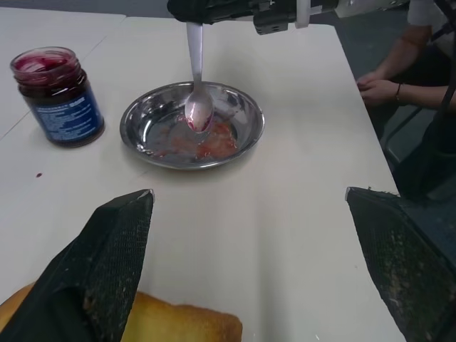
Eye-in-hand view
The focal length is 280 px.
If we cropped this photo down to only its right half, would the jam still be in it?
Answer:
no
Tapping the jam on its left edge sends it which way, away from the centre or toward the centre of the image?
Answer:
toward the centre
